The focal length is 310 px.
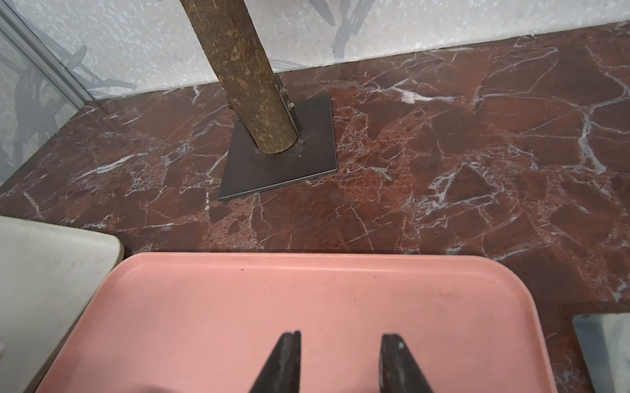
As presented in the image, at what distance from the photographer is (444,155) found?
0.305 metres

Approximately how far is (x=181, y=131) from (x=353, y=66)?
0.926 ft

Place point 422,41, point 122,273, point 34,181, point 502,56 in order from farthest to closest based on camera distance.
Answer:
1. point 34,181
2. point 422,41
3. point 502,56
4. point 122,273

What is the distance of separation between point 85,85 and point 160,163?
15.86 inches

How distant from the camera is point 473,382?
0.639 ft

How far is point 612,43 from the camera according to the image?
319mm

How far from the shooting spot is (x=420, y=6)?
415 mm

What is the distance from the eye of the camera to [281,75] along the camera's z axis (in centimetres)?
50.0

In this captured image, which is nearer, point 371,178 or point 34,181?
point 371,178

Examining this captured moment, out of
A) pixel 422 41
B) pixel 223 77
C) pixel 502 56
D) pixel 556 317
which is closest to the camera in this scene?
pixel 556 317

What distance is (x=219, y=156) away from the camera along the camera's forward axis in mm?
421

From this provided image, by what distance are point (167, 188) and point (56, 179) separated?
0.235 m

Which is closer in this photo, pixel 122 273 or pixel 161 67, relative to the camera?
pixel 122 273

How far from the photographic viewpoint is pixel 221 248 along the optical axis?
0.327 m

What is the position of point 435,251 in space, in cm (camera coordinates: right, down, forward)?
(10.1, 4.2, 25.3)

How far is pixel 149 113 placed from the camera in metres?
0.557

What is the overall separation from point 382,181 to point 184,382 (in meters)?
0.231

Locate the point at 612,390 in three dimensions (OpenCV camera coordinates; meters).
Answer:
(0.165, 0.100, 0.165)

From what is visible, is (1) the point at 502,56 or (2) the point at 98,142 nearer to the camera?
(1) the point at 502,56

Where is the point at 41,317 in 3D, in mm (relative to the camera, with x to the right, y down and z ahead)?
(-274, 112, 343)

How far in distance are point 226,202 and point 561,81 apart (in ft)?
1.312

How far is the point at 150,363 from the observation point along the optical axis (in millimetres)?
276

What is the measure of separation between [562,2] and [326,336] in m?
0.488
